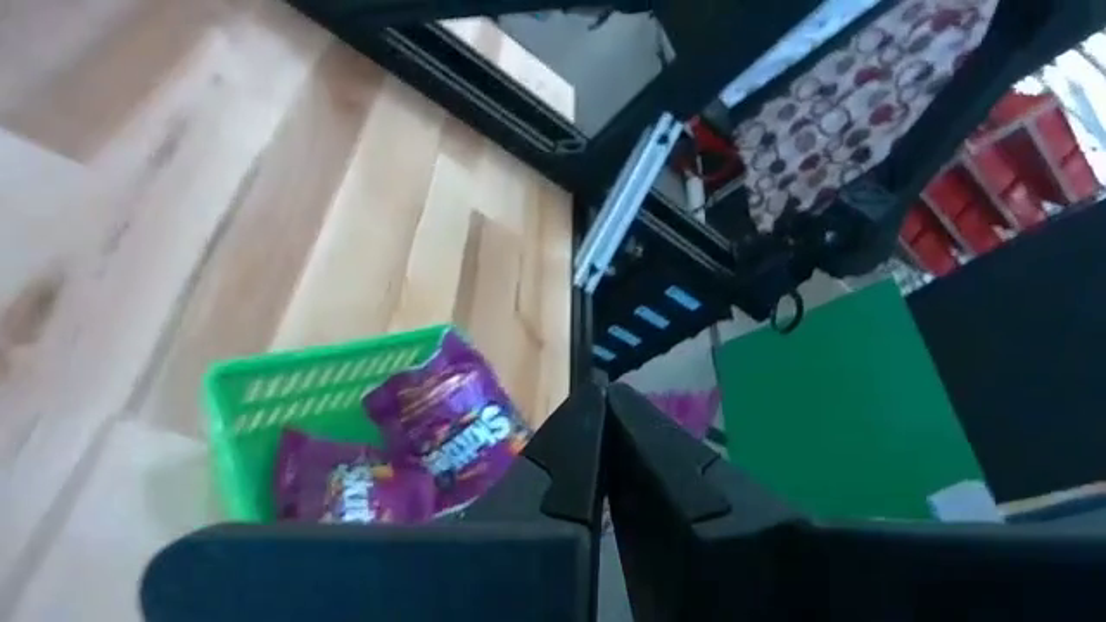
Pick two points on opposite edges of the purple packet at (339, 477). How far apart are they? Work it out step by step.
Physical size ~ 6.0 cm
Endpoints: (275, 473), (432, 484)
Size in the image = sqrt((432 - 275)**2 + (484 - 473)**2) = 157 px
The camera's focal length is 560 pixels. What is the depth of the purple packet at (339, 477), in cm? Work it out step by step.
Distance = focal length * physical size / size in the image = 560 * 6.0 / 157 = 21.4 cm
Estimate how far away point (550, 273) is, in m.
0.43
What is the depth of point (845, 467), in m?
1.71
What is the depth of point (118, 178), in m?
0.25
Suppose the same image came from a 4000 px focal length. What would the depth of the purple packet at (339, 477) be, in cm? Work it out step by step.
Distance = focal length * physical size / size in the image = 4000 * 6.0 / 157 = 152.9 cm
